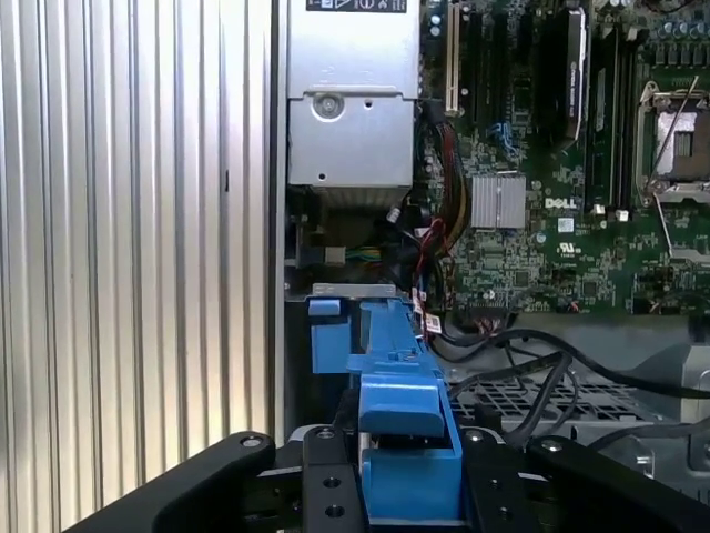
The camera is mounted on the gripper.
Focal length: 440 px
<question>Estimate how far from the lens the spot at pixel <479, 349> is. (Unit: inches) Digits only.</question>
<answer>15.0</answer>
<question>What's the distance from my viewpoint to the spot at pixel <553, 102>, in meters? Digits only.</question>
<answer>0.319</answer>
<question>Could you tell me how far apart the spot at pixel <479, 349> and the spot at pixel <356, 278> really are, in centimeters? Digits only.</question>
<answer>14.3</answer>
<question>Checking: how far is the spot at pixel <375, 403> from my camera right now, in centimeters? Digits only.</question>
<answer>10.5</answer>
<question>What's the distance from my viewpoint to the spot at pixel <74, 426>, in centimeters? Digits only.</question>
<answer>38.8</answer>
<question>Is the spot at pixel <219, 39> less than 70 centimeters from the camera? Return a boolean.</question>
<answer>True</answer>
